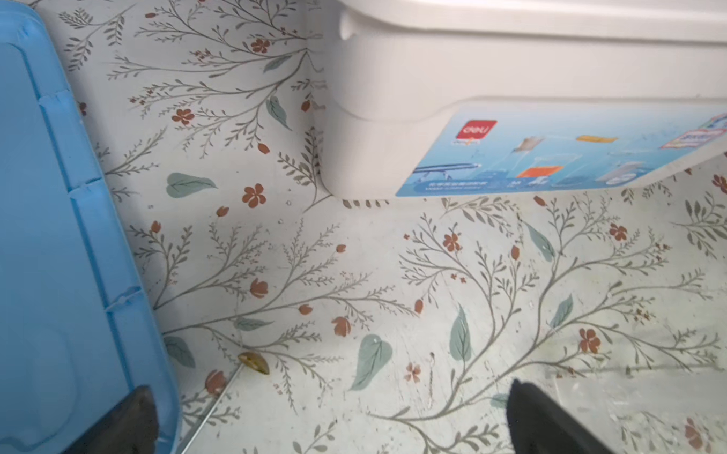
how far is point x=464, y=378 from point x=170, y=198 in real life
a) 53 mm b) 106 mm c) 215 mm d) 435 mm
c)
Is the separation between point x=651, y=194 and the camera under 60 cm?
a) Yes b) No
a)
